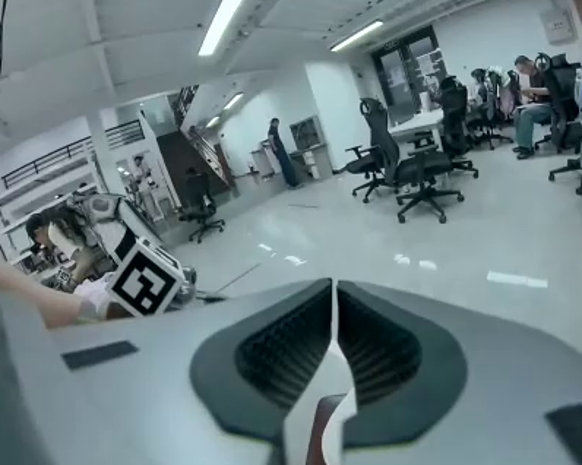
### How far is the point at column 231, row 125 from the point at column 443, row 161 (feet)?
That's roughly 15.8 ft.

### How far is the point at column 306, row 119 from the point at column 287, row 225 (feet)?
That's roughly 7.8 ft.

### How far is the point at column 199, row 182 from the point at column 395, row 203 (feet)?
That's roughly 9.1 ft.

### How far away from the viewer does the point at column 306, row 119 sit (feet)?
Looks like 12.7 ft.

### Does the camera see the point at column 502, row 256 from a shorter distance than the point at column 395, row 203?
Yes

